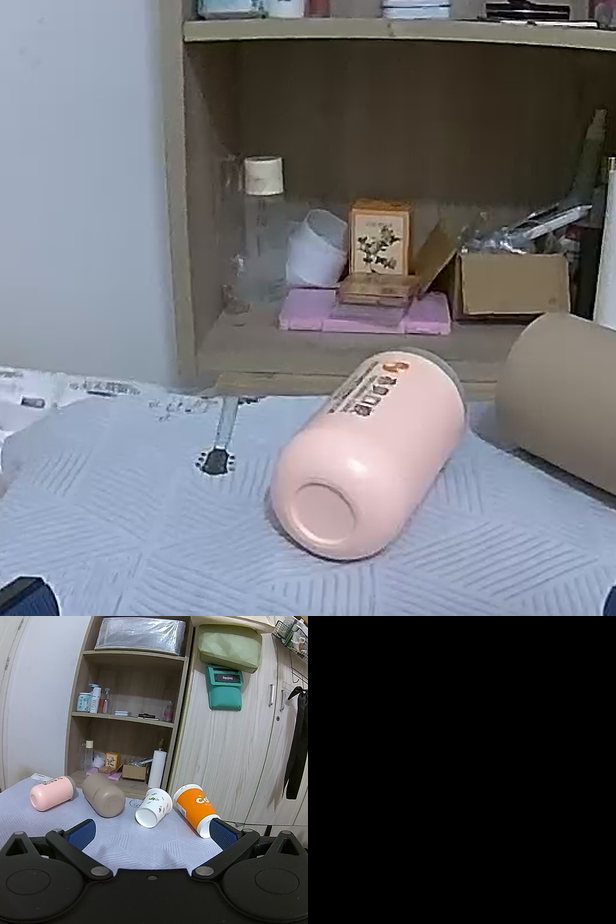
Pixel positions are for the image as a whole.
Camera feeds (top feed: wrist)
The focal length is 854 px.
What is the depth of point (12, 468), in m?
0.479
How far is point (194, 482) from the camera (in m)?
0.413
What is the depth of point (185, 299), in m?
0.797
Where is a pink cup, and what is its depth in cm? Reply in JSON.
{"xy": [370, 454], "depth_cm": 33.9}
